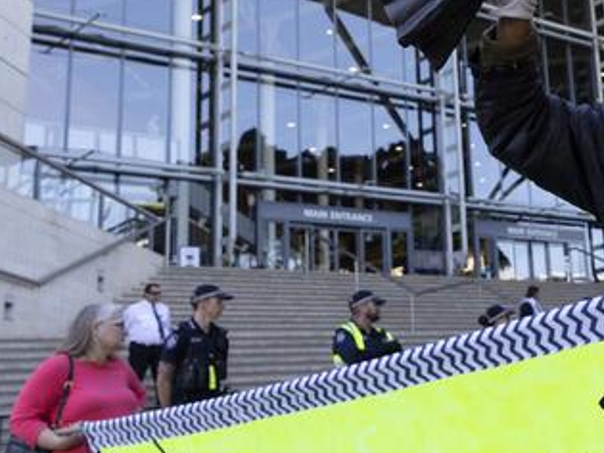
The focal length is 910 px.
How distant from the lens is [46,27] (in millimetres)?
25147

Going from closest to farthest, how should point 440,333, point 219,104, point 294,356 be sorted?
point 294,356 → point 440,333 → point 219,104

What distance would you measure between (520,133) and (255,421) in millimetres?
2138

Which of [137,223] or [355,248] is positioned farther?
[355,248]

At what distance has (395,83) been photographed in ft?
99.3

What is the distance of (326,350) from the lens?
651 inches

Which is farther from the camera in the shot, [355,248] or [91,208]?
[355,248]

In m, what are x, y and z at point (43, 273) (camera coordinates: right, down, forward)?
(-4.58, 0.82, 16.78)

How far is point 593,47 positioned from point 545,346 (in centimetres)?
3380

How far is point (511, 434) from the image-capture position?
2.97 metres

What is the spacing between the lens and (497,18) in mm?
2050

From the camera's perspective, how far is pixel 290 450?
3.68 metres

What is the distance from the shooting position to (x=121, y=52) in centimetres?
2637

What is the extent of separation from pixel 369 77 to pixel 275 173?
4.87 m

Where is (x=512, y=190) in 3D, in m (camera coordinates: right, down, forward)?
(7.41, -1.24, 31.47)

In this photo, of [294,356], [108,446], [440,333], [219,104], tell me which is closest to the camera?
[108,446]

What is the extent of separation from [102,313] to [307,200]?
78.6 ft

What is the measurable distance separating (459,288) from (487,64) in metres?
21.6

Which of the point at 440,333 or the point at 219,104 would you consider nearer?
the point at 440,333

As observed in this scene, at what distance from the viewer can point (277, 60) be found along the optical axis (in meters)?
28.4

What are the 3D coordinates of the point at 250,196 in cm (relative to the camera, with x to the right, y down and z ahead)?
(-152, -90, 2751)

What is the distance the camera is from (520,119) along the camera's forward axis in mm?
2089

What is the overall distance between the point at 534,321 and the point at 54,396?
251 cm
